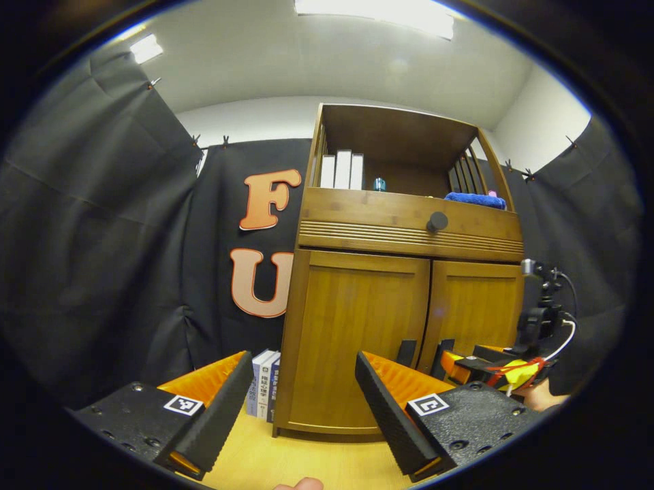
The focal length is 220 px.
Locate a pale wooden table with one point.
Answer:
[309, 463]

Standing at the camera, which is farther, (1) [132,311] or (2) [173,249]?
(2) [173,249]

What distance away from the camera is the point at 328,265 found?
0.408 m

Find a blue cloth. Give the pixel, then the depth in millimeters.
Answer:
(476, 200), 446 millimeters

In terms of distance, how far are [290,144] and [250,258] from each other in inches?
26.39

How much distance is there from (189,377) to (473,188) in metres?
0.882

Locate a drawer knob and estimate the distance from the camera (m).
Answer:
[437,221], 0.383 m

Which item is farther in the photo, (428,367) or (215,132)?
(215,132)

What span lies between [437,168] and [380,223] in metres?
0.655

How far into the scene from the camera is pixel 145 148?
22.07 inches

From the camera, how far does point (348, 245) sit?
41.7cm

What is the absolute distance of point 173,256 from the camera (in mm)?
775

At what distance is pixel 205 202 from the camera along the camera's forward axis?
0.918 m

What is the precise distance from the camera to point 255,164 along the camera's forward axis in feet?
3.167

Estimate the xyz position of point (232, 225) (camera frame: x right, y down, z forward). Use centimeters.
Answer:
(-41.7, -10.0, 89.9)

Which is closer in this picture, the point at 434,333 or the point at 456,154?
the point at 434,333

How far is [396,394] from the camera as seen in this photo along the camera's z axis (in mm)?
82

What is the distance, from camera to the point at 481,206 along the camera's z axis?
16.62 inches

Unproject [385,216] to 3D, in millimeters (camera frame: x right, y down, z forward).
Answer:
(120, -65, 432)
